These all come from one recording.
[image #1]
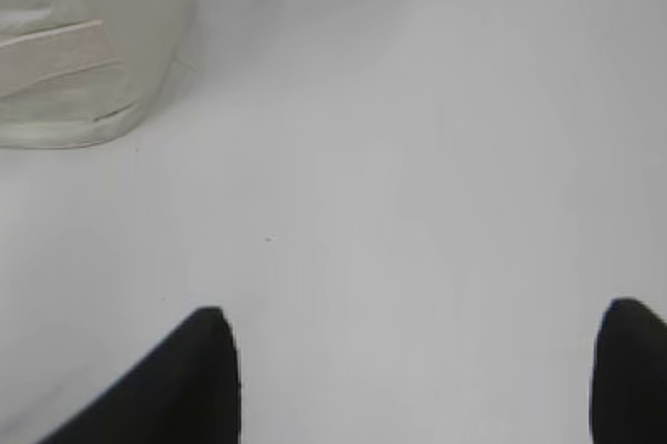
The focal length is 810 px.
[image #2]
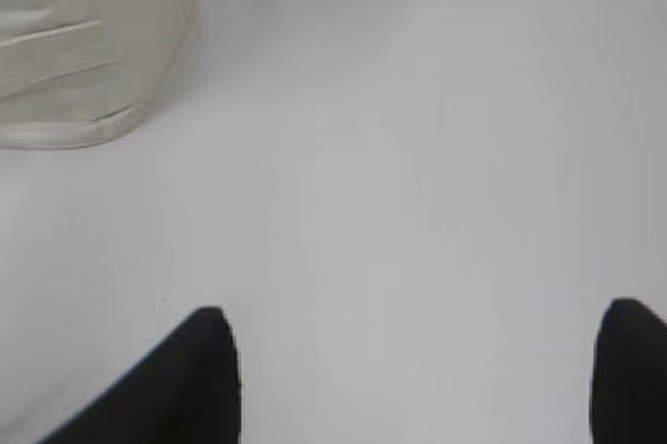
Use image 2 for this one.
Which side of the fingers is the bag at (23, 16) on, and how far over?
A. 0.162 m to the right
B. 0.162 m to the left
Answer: B. 0.162 m to the left
